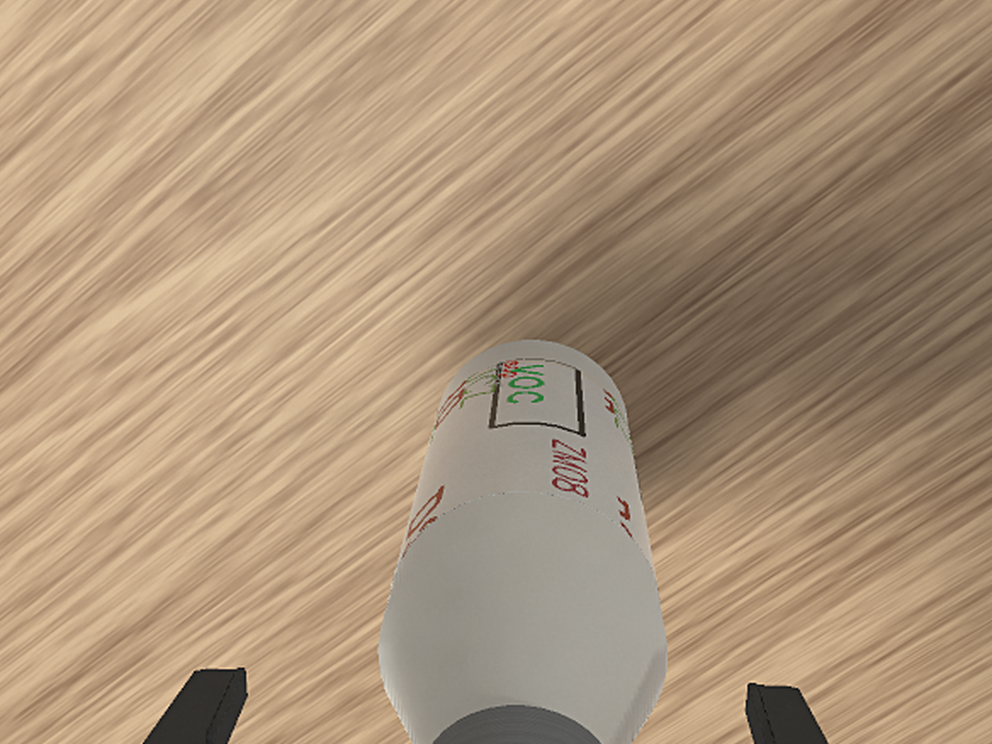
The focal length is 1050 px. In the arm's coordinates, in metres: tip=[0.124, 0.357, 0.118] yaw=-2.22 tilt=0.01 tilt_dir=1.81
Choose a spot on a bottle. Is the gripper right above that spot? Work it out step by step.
Bottle: at (525, 571)
Spot straight below the gripper: (505, 570)
Gap right in the picture ~ 0.003 m
Gap up in the picture ~ 0.014 m
Picture right, in the arm's axes = (cos(yaw), sin(yaw)) = (cos(-2.22), sin(-2.22)) = (-0.605, -0.797)
Picture up, in the arm's axes = (-sin(yaw), cos(yaw)) = (0.797, -0.605)
Move = gap right * picture right + gap up * picture up = 0.003 * (-0.605, -0.797) + 0.014 * (0.797, -0.605) = (0.009, -0.011) m
New position = tip + move = (0.124, 0.357) + (0.009, -0.011) = (0.133, 0.346) m
Distance to move = sqrt(0.009**2 + (-0.011)**2) = 0.014 m
Lined up (within 0.02 m)? 0.014 < 0.02, so yes
